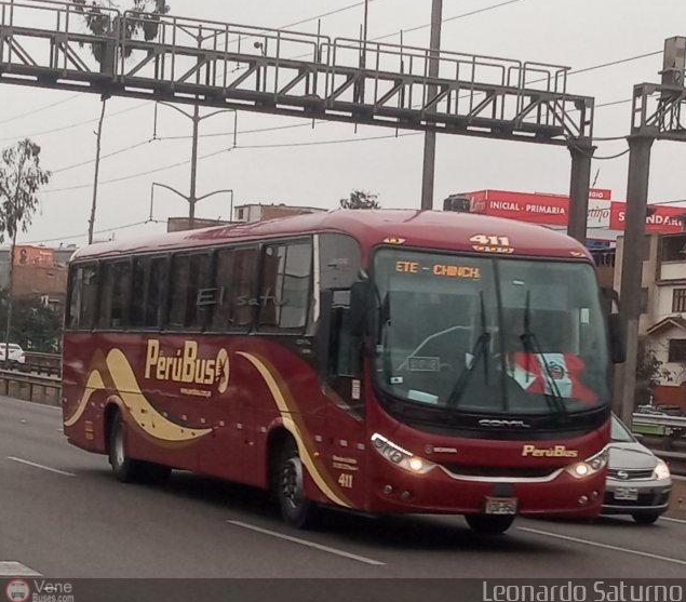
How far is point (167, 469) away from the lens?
774 inches

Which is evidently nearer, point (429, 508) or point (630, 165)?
point (429, 508)

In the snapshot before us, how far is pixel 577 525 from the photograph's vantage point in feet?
56.2

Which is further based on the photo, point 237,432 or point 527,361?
point 237,432

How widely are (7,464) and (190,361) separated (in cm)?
494

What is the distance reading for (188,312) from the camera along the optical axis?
17516mm

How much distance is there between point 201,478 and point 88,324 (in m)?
2.69

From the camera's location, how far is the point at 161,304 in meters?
18.4

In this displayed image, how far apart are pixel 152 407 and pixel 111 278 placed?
2435mm

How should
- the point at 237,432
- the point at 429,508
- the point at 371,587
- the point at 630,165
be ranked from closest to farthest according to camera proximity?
the point at 371,587 < the point at 429,508 < the point at 237,432 < the point at 630,165

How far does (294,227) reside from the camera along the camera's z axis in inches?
599

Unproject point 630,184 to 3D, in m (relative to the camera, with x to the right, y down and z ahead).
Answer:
(5.21, -2.12, 26.92)

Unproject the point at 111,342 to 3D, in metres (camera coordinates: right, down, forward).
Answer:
(-3.10, 0.55, 19.91)

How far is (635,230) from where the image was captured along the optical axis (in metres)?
26.8

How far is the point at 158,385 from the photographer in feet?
60.2

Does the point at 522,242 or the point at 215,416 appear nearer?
the point at 522,242

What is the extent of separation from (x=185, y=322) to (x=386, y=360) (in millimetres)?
4874

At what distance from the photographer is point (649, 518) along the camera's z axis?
1764 centimetres

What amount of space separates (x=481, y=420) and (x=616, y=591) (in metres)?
2.43

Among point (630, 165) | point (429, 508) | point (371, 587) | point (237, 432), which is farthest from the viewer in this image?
point (630, 165)

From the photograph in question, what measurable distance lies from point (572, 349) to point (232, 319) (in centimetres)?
421

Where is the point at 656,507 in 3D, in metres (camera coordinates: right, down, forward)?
(3.68, 2.43, 17.45)

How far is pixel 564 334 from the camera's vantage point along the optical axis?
13.8m
